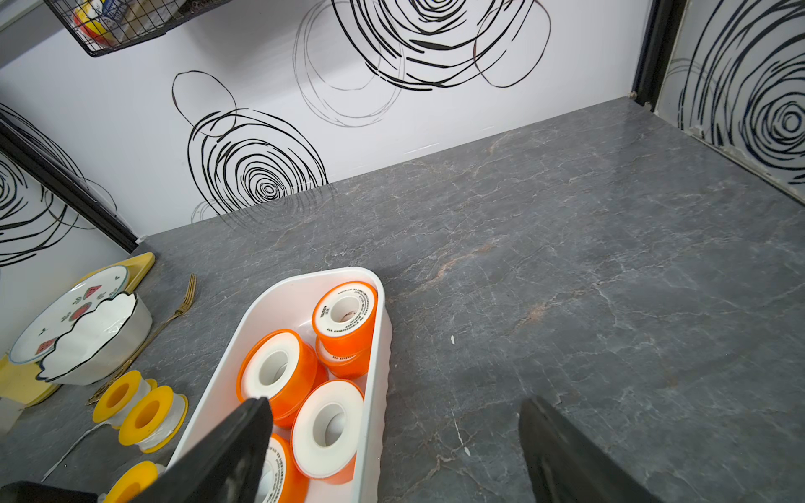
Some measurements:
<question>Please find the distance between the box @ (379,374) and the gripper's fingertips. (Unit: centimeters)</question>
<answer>14.1cm</answer>
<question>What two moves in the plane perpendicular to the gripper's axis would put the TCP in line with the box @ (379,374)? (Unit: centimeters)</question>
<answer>1.4cm to the left, then 9.9cm down</answer>
